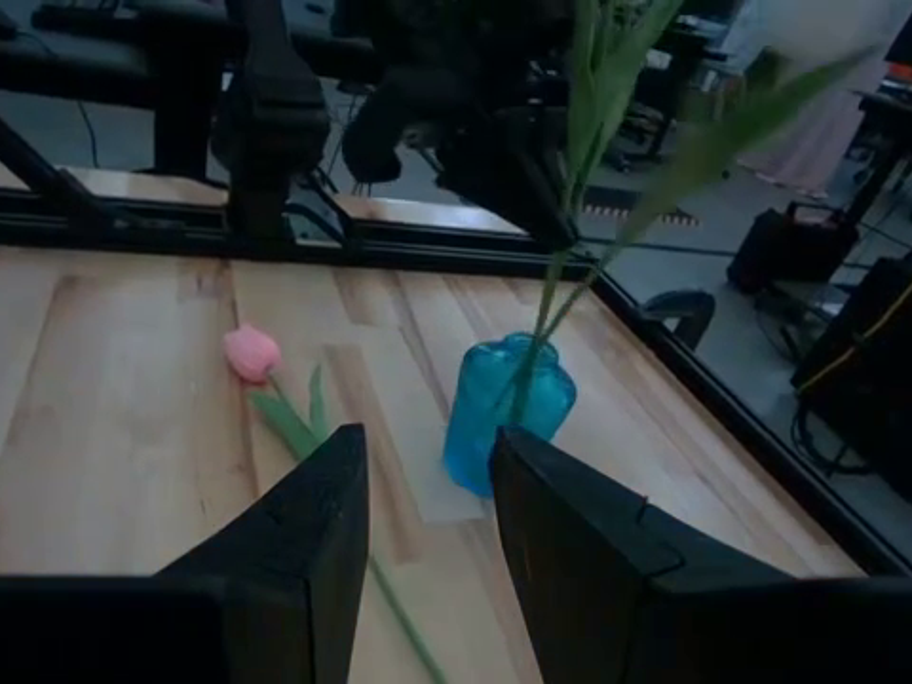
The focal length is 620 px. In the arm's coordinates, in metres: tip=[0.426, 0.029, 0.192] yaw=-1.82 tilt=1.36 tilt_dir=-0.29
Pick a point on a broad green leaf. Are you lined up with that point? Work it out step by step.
Broad green leaf: at (278, 411)
Going straight down, the gripper lands: below the image
Offset right in the image: about -0.044 m
Offset up in the image: about 0.237 m
Image right, in the arm's axes = (cos(yaw), sin(yaw)) = (cos(-1.82), sin(-1.82)) = (-0.247, -0.969)
Image up, in the arm's axes = (-sin(yaw), cos(yaw)) = (0.969, -0.247)
Move = offset right * image right + offset up * image up = -0.044 * (-0.247, -0.969) + 0.237 * (0.969, -0.247) = (0.241, -0.016) m
Target = tip + move = (0.426, 0.029) + (0.241, -0.016) = (0.667, 0.013) m
Distance to move = sqrt(0.241^2 + (-0.016)^2) = 0.242 m
Lined up (within 0.02 m)? 0.242 >= 0.02, so no
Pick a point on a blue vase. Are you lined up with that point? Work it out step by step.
Blue vase: at (493, 361)
Going straight down, the gripper lands: below the image
Offset right in the image: about 0.082 m
Offset up in the image: about 0.227 m
Image right, in the arm's axes = (cos(yaw), sin(yaw)) = (cos(-1.82), sin(-1.82)) = (-0.247, -0.969)
Image up, in the arm's axes = (-sin(yaw), cos(yaw)) = (0.969, -0.247)
Move = offset right * image right + offset up * image up = 0.082 * (-0.247, -0.969) + 0.227 * (0.969, -0.247) = (0.200, -0.136) m
Target = tip + move = (0.426, 0.029) + (0.200, -0.136) = (0.626, -0.107) m
Distance to move = sqrt(0.200^2 + (-0.136)^2) = 0.242 m
Lined up (within 0.02 m)? 0.242 >= 0.02, so no
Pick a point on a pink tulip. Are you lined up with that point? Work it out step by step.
Pink tulip: at (251, 350)
Going straight down, the gripper lands: below the image
Offset right in the image: about -0.069 m
Offset up in the image: about 0.279 m
Image right, in the arm's axes = (cos(yaw), sin(yaw)) = (cos(-1.82), sin(-1.82)) = (-0.247, -0.969)
Image up, in the arm's axes = (-sin(yaw), cos(yaw)) = (0.969, -0.247)
Move = offset right * image right + offset up * image up = -0.069 * (-0.247, -0.969) + 0.279 * (0.969, -0.247) = (0.287, -0.002) m
Target = tip + move = (0.426, 0.029) + (0.287, -0.002) = (0.713, 0.027) m
Distance to move = sqrt(0.287^2 + (-0.002)^2) = 0.287 m
Lined up (within 0.02 m)? 0.287 >= 0.02, so no
